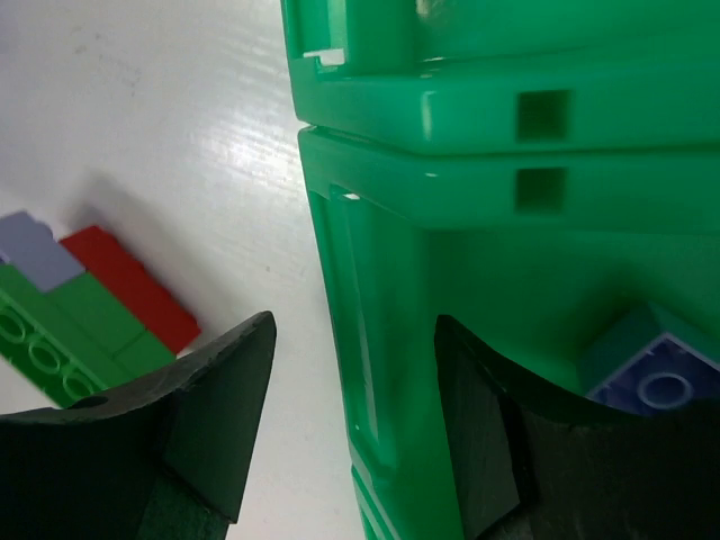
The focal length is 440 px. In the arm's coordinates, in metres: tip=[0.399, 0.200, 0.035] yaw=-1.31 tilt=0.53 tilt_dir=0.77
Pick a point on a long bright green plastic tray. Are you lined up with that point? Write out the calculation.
Long bright green plastic tray: at (450, 169)
Spot straight below the gripper: (366, 302)
Offset right in the picture ≈ 0.034 m
Offset up in the picture ≈ 0.063 m
Picture right, in the arm's axes = (cos(yaw), sin(yaw)) = (cos(-1.31), sin(-1.31)) = (0.258, -0.966)
Picture up, in the arm's axes = (-sin(yaw), cos(yaw)) = (0.966, 0.258)
Move = offset right × picture right + offset up × picture up = 0.034 × (0.258, -0.966) + 0.063 × (0.966, 0.258) = (0.070, -0.017) m
Target = tip + move = (0.399, 0.200) + (0.070, -0.017) = (0.469, 0.183) m
Length of the move = √(0.070² + (-0.017)²) = 0.072 m
Lined up (within 0.02 m)? 0.072 ≥ 0.02, so no
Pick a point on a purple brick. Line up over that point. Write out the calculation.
Purple brick: at (653, 377)
Spot straight below the gripper: (366, 302)
Offset right in the picture ≈ 0.086 m
Offset up in the picture ≈ 0.005 m, after correcting for the viewing angle (in raw pixels, the point is below the landing spot)
Picture right, in the arm's axes = (cos(yaw), sin(yaw)) = (cos(-1.31), sin(-1.31)) = (0.258, -0.966)
Picture up, in the arm's axes = (-sin(yaw), cos(yaw)) = (0.966, 0.258)
Move = offset right × picture right + offset up × picture up = 0.086 × (0.258, -0.966) + 0.005 × (0.966, 0.258) = (0.027, -0.082) m
Target = tip + move = (0.399, 0.200) + (0.027, -0.082) = (0.426, 0.118) m
Length of the move = √(0.027² + (-0.082)²) = 0.086 m
Already lined up (within 0.02 m)? 0.086 ≥ 0.02, so no
